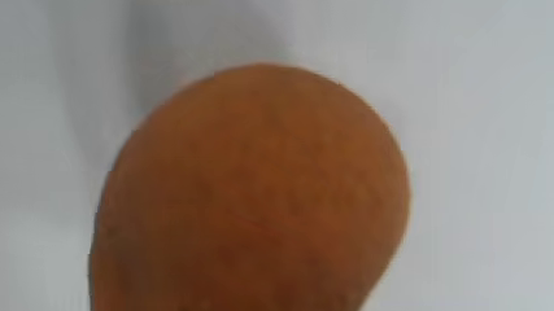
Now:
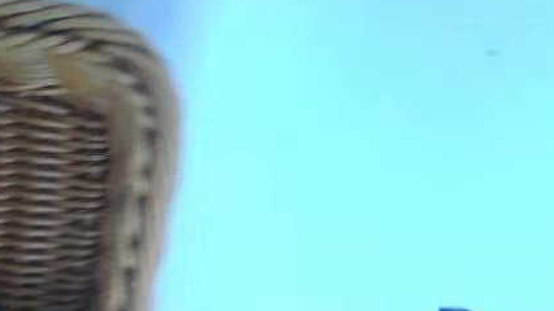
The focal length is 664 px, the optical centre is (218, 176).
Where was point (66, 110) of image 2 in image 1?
out of view
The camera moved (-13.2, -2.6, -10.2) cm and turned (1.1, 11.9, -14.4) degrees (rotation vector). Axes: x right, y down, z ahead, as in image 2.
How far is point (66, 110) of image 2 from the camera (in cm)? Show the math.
In image 1: out of view, so can't triangulate
Depth ≈ 27.7 cm
